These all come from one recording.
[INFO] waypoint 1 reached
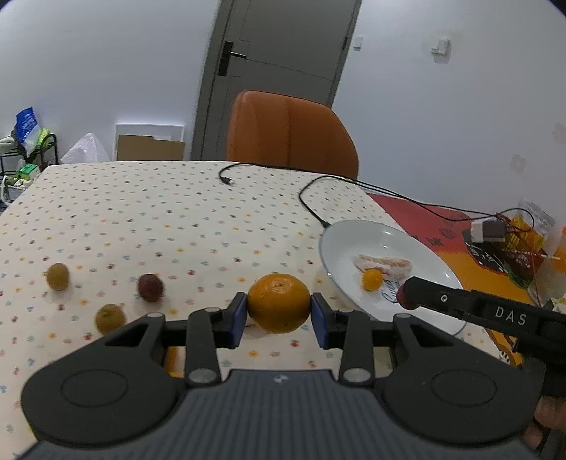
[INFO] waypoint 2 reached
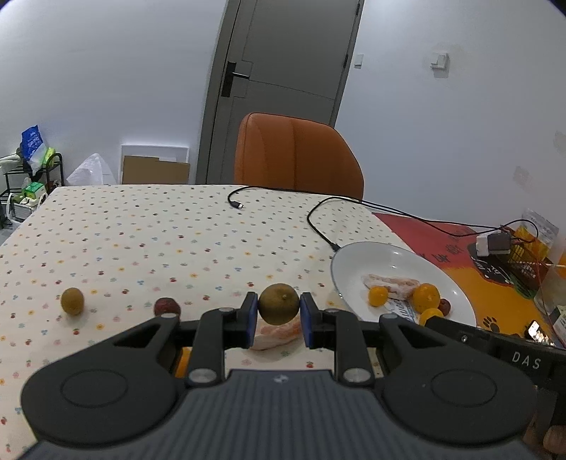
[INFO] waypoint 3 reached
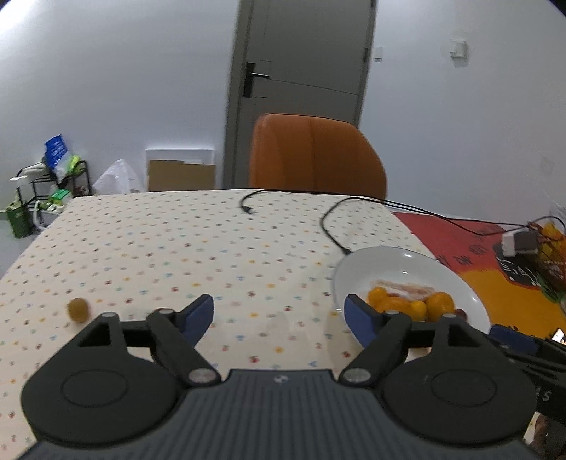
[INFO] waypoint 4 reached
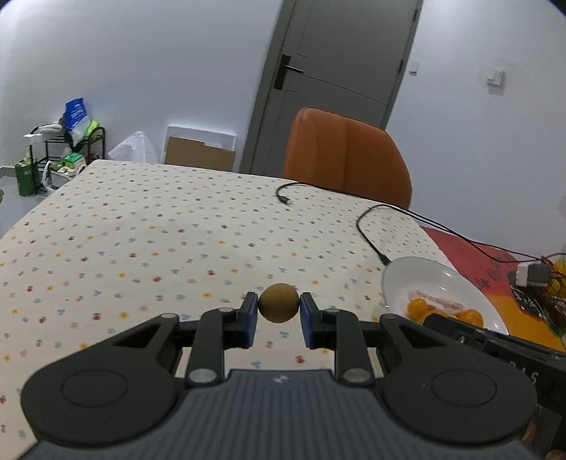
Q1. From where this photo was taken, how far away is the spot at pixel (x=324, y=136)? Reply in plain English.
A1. The spot at pixel (x=324, y=136) sits about 24.6 inches away.

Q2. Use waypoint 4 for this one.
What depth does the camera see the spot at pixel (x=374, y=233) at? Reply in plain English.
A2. Estimated at 17.1 inches.

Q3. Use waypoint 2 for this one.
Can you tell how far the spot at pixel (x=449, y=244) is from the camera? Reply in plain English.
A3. I'd estimate 21.8 inches.

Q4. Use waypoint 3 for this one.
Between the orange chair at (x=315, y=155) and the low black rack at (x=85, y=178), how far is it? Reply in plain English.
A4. roughly 65.1 inches

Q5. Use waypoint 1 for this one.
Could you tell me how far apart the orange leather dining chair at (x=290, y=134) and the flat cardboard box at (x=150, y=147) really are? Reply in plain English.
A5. Close to 44.2 inches.

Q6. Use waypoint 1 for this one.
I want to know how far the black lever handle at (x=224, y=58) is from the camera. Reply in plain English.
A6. The camera is 51.3 inches from the black lever handle at (x=224, y=58).

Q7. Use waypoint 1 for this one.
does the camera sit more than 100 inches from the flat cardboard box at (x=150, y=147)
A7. No.

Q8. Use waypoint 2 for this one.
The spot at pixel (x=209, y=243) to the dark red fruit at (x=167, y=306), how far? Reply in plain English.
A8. Close to 5.7 inches.

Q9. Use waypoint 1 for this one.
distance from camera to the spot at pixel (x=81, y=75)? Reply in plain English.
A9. 40.9 inches or so.

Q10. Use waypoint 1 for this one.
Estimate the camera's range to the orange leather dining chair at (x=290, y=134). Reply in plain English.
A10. The depth is 28.6 inches.

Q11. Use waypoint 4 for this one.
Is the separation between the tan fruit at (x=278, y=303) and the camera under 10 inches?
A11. Yes.

